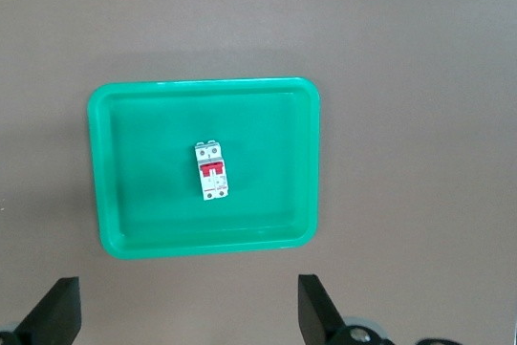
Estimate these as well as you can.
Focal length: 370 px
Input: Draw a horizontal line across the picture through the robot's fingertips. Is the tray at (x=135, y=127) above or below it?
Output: above
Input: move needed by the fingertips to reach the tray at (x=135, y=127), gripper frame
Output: left 10.1 cm, up 4.5 cm and forward 39.4 cm
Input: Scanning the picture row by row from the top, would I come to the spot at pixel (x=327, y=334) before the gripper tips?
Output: no
